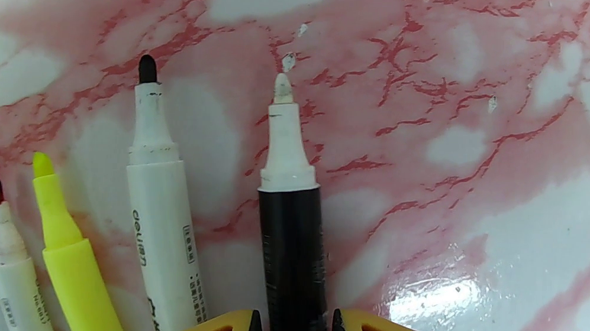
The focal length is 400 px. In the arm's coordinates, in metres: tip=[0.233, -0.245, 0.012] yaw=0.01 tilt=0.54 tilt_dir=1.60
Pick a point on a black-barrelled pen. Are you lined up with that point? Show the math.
Black-barrelled pen: pixel (292, 249)
Spot straight below the gripper: (274, 311)
Gap right in the picture ≈ 0.004 m
Gap up in the picture ≈ 0.018 m
Picture right, in the arm's axes = (cos(yaw), sin(yaw)) = (cos(0.01), sin(0.01)) = (1.000, 0.010)
Picture up, in the arm's axes = (-sin(yaw), cos(yaw)) = (-0.010, 1.000)
Move = gap right * picture right + gap up * picture up = 0.004 * (1.000, 0.010) + 0.018 * (-0.010, 1.000) = (0.004, 0.018) m
New position = tip + move = (0.233, -0.245) + (0.004, 0.018) = (0.237, -0.227) m
Length of the move = sqrt(0.004^2 + 0.018^2) = 0.018 m
Lined up (within 0.02 m)? 0.018 < 0.02, so yes
